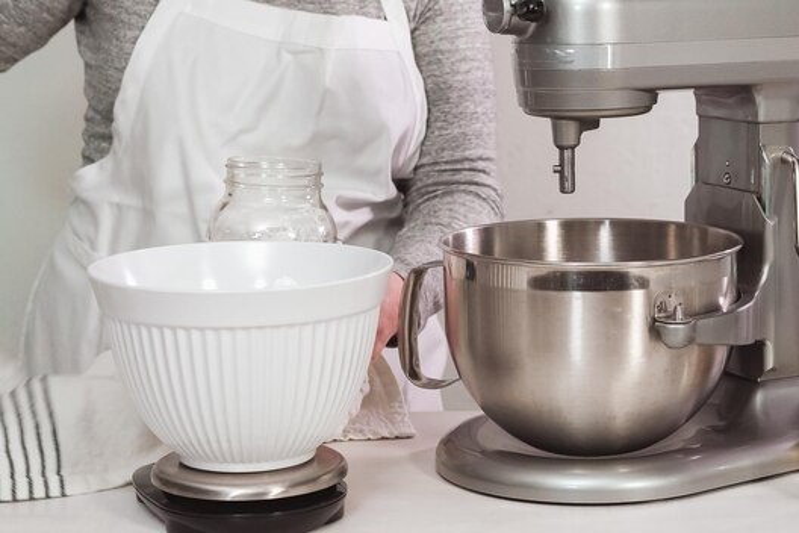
**Question:** What is the depth value of the mixer base at (666, 465)? Report lengths in cm.
**Answer:** 171 cm

**Question:** Range to the white ceramic bowl at (244, 342)? Report lengths in cm.
**Answer:** 155 cm

**Question:** Estimate the distance between the camera and the glass jar at (273, 202). Report lengths in cm.
**Answer:** 183 cm

**Question:** Does point (103, 123) appear closer to the camera than the stainless steel mixing bowl at (578, 326) in this picture? Answer yes or no.
**Answer:** No

**Question:** Please report the distance between the lens and point (593, 436). Report lengths in cm.
**Answer:** 170 cm

**Question:** is the camera less than 310 cm away from point (211, 417)
Answer yes or no.
**Answer:** Yes

